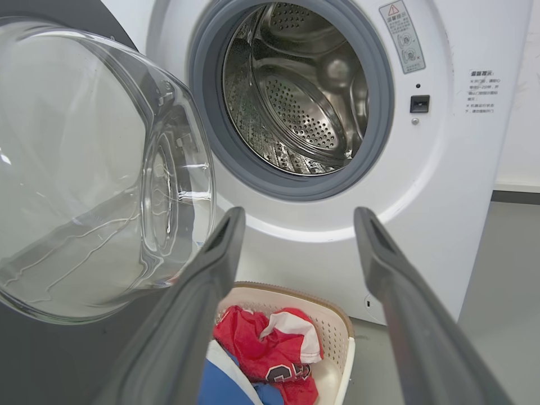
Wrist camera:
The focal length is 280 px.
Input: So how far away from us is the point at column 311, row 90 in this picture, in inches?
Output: I'd say 30.5 inches.
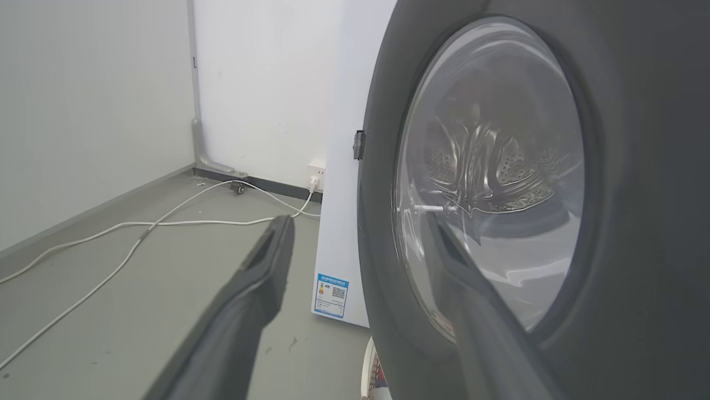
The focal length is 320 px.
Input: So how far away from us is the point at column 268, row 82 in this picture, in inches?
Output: I'd say 46.0 inches.
